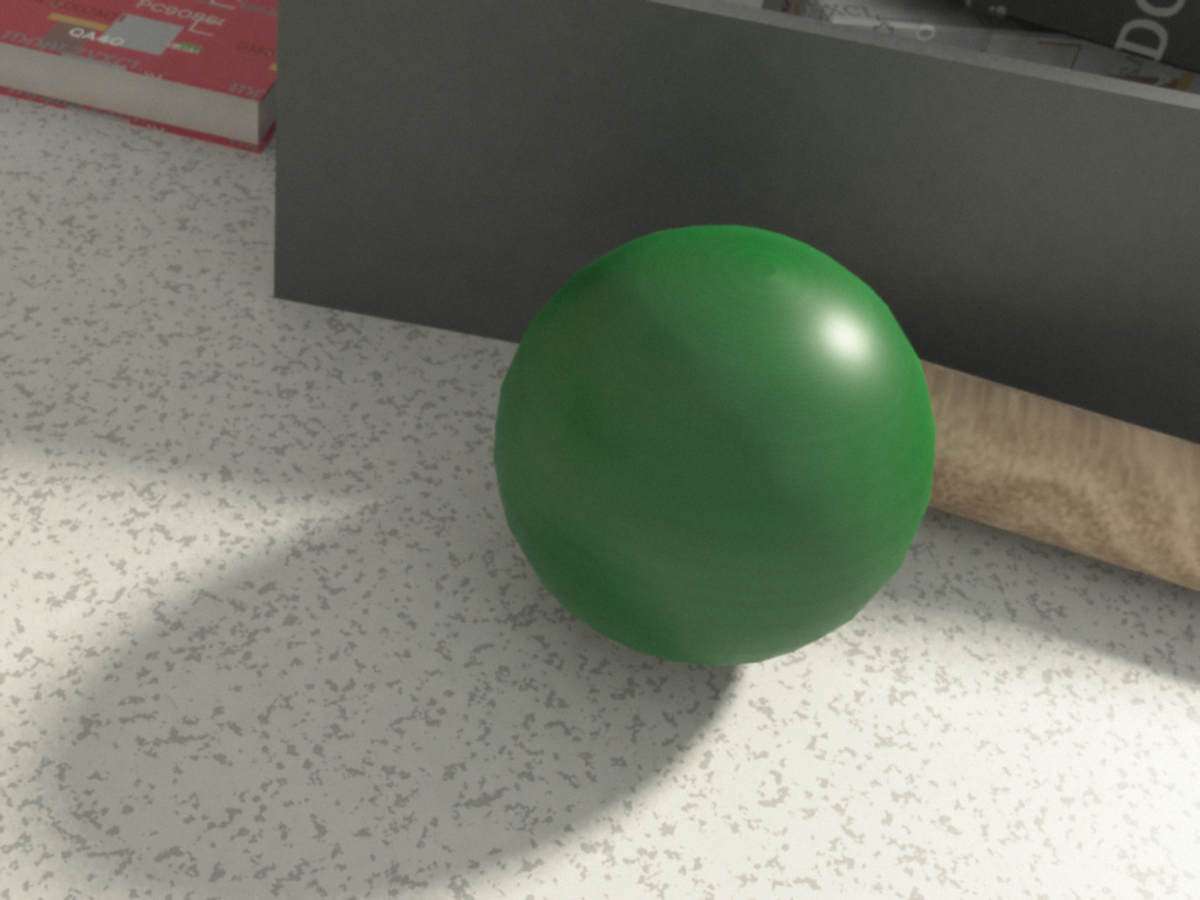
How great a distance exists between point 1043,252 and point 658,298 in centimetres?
9.8

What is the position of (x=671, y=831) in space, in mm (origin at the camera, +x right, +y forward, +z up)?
(10, 210, -55)

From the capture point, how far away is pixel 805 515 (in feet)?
0.63

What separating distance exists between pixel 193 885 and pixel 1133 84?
193mm

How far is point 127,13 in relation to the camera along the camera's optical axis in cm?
32.8

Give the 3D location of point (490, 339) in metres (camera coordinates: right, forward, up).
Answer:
(-0.022, 0.286, 0.022)

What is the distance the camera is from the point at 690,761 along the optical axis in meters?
0.22

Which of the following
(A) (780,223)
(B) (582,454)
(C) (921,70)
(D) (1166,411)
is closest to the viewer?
(B) (582,454)

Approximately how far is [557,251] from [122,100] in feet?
0.38

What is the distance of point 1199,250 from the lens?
0.26 meters

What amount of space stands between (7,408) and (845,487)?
0.15m

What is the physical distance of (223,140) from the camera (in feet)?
1.05

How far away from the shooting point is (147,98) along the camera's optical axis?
318 millimetres

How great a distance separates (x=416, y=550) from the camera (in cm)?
24.2

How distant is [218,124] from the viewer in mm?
319

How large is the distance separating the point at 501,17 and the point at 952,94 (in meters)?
0.08

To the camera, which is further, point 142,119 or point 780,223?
point 142,119

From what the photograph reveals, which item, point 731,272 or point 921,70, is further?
point 921,70

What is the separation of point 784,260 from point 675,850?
0.280ft

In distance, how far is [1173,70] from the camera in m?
0.35

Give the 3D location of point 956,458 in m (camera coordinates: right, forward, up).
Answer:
(0.062, 0.253, -0.001)

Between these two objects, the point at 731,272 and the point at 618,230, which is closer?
the point at 731,272

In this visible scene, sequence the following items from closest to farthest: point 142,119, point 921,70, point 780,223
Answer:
point 921,70 < point 780,223 < point 142,119
